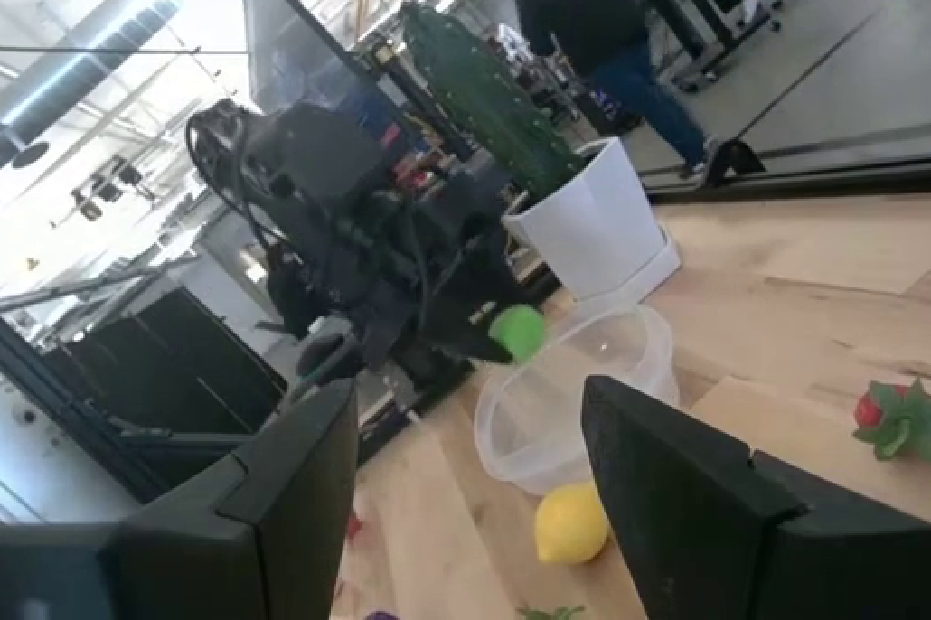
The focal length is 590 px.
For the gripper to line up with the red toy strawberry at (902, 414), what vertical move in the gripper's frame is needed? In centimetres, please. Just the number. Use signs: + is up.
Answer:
-8.5
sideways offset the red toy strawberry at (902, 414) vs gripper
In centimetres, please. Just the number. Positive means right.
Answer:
+20.7
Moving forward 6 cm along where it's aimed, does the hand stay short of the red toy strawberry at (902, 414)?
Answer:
Yes
